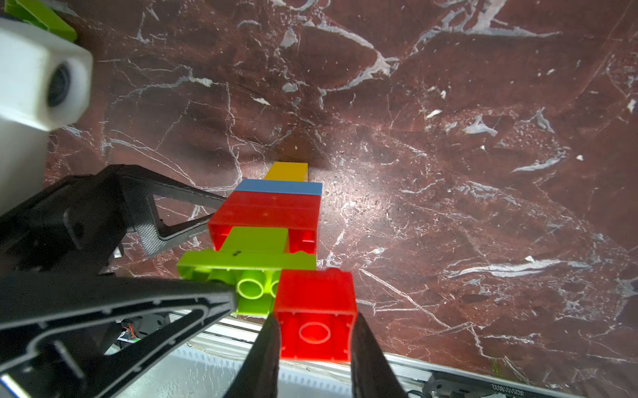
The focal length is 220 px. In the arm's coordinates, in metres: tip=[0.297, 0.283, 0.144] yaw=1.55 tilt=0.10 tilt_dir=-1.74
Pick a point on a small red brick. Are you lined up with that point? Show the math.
Small red brick: pixel (316, 299)
Spot straight below the gripper: (315, 322)
Error right in the image ~ 0.001 m
Error up in the image ~ 0.013 m
Image right, in the arm's axes = (cos(yaw), sin(yaw)) = (cos(1.55), sin(1.55)) = (0.021, 1.000)
Image up, in the arm's axes = (-sin(yaw), cos(yaw)) = (-1.000, 0.021)
Move = error right * image right + error up * image up = 0.001 * (0.021, 1.000) + 0.013 * (-1.000, 0.021) = (-0.013, 0.001) m
Goal = tip + move = (0.297, 0.283) + (-0.013, 0.001) = (0.284, 0.284) m
Length of the move = sqrt((-0.013)**2 + 0.001**2) = 0.013 m
Lined up (within 0.02 m)? 0.013 < 0.02, so yes
